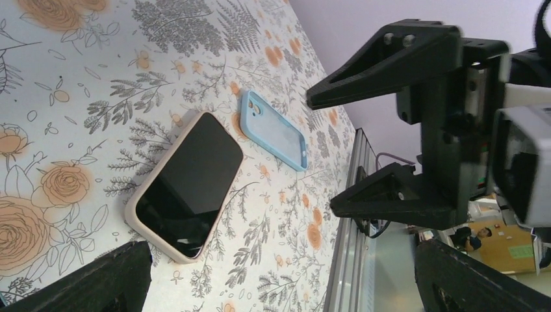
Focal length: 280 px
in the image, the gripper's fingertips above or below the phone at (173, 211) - below
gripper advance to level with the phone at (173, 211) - 116 mm
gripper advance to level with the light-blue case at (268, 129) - 327 mm
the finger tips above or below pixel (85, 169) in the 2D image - below
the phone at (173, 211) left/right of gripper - left
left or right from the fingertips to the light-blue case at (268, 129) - left
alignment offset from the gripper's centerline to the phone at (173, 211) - 88 mm left, 68 mm down
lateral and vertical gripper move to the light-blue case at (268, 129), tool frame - 18 mm left, 72 mm down
